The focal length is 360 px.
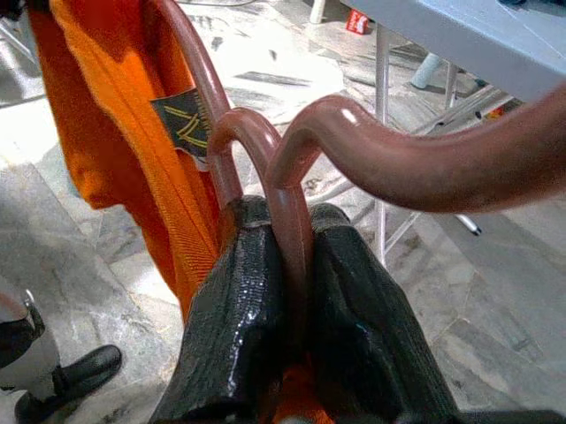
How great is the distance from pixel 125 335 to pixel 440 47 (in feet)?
2.633

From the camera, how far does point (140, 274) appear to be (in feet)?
2.901

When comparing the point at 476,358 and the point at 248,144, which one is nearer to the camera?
the point at 248,144

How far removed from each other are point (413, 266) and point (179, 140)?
1.024 metres

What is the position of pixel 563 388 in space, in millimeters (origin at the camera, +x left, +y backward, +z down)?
(-700, -888, 448)

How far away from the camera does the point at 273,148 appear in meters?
0.068

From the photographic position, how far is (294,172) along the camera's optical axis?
0.212ft

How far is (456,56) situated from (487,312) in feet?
2.720

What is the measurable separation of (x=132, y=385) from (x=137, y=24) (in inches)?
30.37

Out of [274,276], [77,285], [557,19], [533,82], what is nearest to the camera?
[274,276]

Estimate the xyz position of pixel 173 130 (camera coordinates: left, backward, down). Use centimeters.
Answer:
(3.8, -12.6, -2.7)

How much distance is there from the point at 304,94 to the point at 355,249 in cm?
150.2

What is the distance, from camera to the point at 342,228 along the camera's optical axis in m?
0.069

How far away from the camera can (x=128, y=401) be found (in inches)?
28.05

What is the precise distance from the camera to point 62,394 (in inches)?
26.36

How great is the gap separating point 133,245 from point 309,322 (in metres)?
0.949

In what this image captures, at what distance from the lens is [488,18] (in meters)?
0.424

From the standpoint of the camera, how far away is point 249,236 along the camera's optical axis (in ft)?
0.220

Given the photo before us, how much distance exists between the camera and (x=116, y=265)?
2.912 feet

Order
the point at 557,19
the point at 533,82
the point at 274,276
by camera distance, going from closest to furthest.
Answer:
the point at 274,276 → the point at 533,82 → the point at 557,19

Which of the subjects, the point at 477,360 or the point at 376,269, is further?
the point at 477,360

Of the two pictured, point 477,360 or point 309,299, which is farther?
point 477,360

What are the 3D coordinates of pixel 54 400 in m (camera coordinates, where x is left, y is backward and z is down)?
(0.420, -0.662, 0.357)
